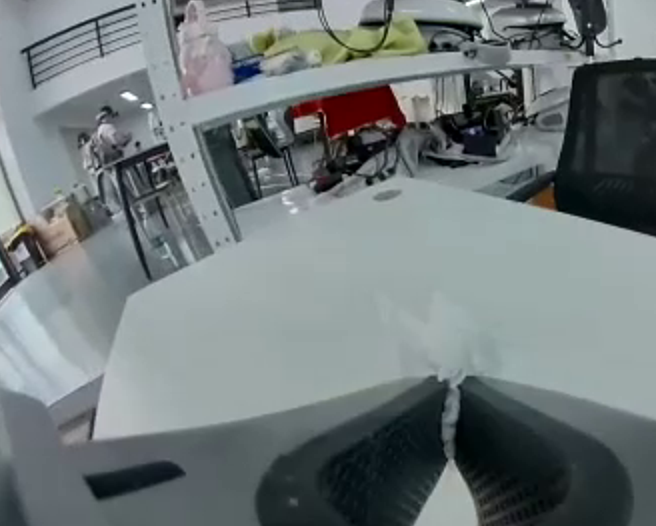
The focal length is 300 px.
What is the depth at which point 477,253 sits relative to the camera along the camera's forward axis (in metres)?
0.327

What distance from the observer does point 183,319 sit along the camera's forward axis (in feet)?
1.454

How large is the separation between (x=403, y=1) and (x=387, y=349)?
105.9cm

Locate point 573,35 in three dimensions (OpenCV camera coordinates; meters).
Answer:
(0.971, -1.016, 0.790)

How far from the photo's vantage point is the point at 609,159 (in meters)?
0.528

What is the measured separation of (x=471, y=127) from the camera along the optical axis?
3.690 feet

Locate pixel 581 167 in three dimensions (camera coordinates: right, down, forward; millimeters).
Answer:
(682, -267, 607)

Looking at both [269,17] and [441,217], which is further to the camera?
[269,17]

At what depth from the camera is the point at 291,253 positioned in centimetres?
50.0

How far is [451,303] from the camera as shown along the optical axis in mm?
280

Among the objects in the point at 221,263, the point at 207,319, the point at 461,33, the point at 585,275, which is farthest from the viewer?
the point at 461,33

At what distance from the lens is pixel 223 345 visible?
1.188 feet

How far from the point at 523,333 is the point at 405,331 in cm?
10.8

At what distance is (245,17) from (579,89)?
6.541 metres

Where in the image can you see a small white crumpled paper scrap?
(439, 331)

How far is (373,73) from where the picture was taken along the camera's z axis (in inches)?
24.96

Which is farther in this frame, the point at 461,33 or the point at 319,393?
the point at 461,33

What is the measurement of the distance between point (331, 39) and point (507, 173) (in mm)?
726
